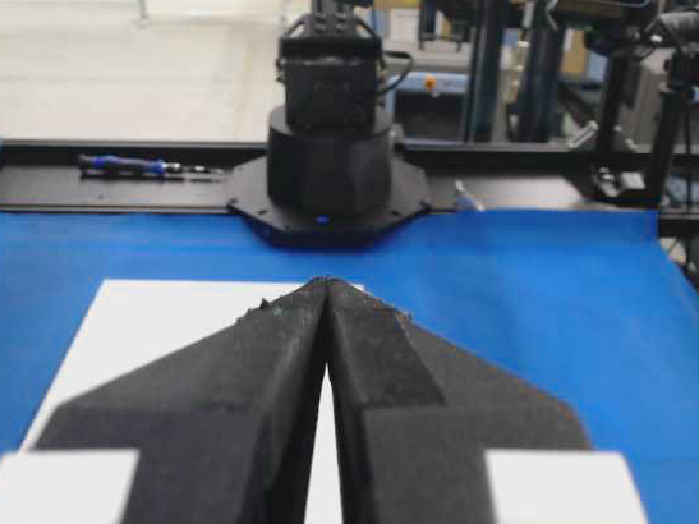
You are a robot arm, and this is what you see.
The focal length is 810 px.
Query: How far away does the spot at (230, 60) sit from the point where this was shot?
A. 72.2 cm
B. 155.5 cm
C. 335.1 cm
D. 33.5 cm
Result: C. 335.1 cm
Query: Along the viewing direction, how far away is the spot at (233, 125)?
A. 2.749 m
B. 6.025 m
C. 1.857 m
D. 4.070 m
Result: A. 2.749 m
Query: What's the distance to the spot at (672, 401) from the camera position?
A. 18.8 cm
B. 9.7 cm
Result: B. 9.7 cm
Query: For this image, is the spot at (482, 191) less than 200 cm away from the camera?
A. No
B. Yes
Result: B. Yes
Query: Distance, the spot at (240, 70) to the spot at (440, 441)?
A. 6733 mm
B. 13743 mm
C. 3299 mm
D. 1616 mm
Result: C. 3299 mm
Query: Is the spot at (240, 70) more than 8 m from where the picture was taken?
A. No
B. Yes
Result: A. No
